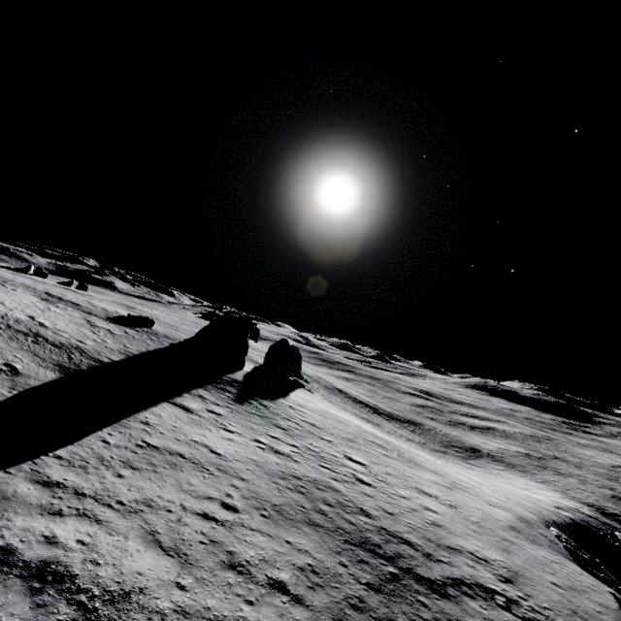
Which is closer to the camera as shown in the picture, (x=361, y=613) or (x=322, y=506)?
(x=361, y=613)

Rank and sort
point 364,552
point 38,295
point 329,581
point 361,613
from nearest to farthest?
1. point 361,613
2. point 329,581
3. point 364,552
4. point 38,295

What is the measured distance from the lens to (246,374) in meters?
35.8

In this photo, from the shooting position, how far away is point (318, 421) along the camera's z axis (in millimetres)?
27594

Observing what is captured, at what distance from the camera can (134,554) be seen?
8.20 m

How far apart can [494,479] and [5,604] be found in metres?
58.9

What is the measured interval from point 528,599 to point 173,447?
614 inches

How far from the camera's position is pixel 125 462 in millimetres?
11977

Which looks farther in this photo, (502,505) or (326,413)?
(326,413)

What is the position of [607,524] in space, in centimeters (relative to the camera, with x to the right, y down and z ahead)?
(4235, 3047, 4422)

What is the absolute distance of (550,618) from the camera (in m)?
11.3

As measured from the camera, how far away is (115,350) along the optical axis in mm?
25125

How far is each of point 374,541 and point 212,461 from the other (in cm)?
753

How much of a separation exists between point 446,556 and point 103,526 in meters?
12.9

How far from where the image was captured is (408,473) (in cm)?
2239

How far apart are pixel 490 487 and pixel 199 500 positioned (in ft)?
119

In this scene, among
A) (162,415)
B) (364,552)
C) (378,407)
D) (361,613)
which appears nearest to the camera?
(361,613)

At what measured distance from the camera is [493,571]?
12984mm

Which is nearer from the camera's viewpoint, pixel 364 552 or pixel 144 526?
pixel 144 526

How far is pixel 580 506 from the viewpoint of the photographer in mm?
48438

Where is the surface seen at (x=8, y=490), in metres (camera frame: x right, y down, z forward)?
(-8.63, 5.14, 8.87)

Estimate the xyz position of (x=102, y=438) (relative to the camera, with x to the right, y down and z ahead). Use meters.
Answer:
(-8.78, 5.38, 13.10)

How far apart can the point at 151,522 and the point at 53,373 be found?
12.6 m
